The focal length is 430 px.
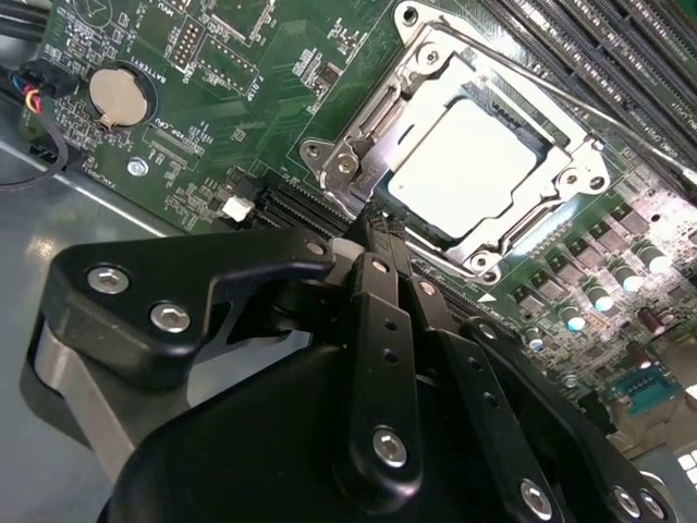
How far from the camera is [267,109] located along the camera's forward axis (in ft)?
0.508

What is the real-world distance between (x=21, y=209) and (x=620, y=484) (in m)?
0.185

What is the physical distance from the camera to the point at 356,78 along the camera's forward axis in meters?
0.148

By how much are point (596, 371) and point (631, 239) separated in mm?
79

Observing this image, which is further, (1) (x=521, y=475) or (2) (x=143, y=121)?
(2) (x=143, y=121)

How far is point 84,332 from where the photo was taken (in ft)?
0.217

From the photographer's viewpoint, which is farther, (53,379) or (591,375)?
(591,375)

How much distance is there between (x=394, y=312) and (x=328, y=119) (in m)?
0.087

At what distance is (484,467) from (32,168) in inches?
7.07

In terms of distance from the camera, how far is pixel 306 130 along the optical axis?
158mm

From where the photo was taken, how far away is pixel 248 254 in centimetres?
9.6

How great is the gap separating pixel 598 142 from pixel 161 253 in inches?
5.76

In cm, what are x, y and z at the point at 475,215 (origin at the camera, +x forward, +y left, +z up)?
(16.6, -5.0, 1.7)

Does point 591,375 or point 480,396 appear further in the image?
point 591,375

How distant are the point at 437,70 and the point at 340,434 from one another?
11.9 cm

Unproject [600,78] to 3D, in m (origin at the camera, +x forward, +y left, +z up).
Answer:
(0.143, -0.085, 0.060)

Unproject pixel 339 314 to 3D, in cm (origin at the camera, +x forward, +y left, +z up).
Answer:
(11.2, 0.2, -1.4)

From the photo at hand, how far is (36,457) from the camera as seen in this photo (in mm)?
244

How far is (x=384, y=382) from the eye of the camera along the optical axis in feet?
0.245

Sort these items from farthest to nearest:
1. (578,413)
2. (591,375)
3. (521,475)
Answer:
(591,375), (578,413), (521,475)

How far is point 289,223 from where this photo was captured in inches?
6.96

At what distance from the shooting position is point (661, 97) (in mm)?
145

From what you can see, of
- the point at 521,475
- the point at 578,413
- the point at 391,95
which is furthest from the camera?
the point at 391,95
